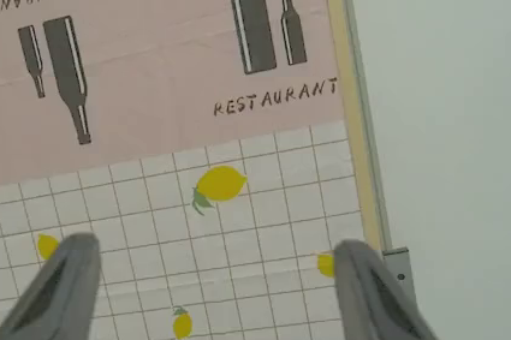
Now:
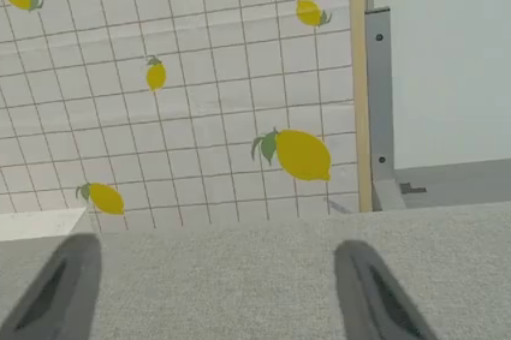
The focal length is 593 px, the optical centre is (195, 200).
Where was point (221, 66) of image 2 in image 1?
[247, 317]
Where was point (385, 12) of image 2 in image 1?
[404, 253]
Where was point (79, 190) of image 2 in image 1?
out of view
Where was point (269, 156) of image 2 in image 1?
out of view
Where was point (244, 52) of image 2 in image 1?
[268, 303]
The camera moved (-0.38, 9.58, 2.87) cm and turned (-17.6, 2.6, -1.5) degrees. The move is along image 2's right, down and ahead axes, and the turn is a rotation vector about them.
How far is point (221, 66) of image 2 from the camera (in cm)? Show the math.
In image 1: (247, 317)
Lens distortion: small
With the camera's turn undone = (247, 317) rotated by (17.6, -2.6, 1.5) degrees = (219, 134)
Shift in y = 134 - 66 = 68 px
Pixels from centre = 134 - 200 = -66 px
Depth = (focal length × move down - pixels from centre × move ahead) / shift = (593 × 9.58 - (-66) × 2.87) / 68 = (5680.94 - (-189.42)) / 68 = 5870.36 / 68 = 86.3 cm
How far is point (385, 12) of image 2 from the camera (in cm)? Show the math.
In image 1: (404, 253)
Lens distortion: small
With the camera's turn undone = (404, 253) rotated by (17.6, -2.6, 1.5) degrees = (379, 74)
Shift in y = 74 - 12 = 62 px
Pixels from centre = 74 - 200 = -126 px
Depth = (focal length × move down - pixels from centre × move ahead) / shift = (593 × 9.58 - (-126) × 2.87) / 62 = (5680.94 - (-361.62)) / 62 = 6042.56 / 62 = 97.5 cm
